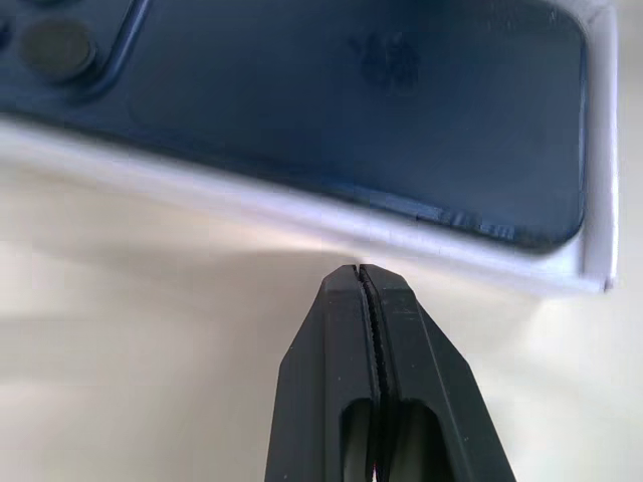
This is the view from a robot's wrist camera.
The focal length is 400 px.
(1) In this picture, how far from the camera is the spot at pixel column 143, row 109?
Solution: 92 mm or so.
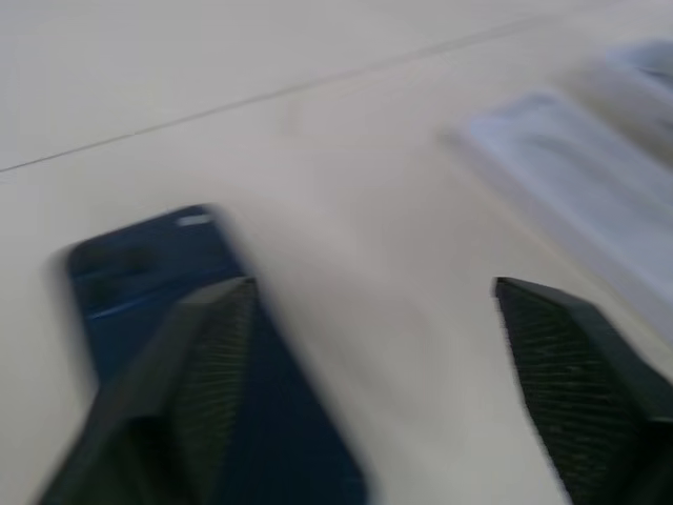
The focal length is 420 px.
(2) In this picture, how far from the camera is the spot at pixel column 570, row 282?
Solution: 197 mm or so.
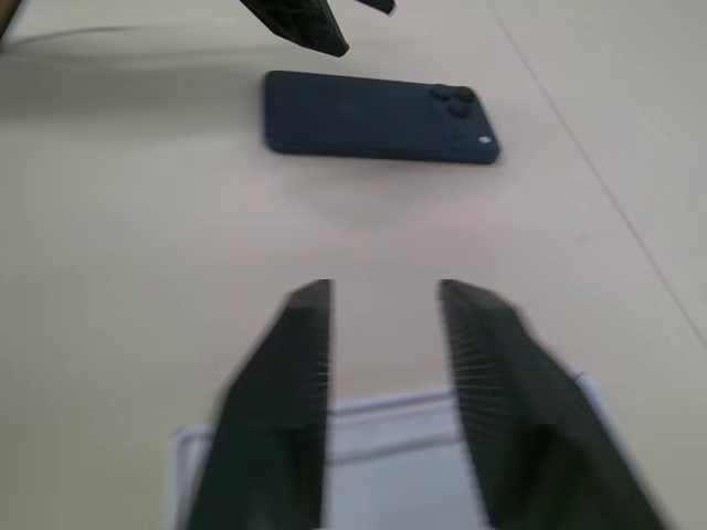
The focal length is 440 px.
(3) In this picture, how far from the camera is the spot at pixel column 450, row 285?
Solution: 94 mm or so.
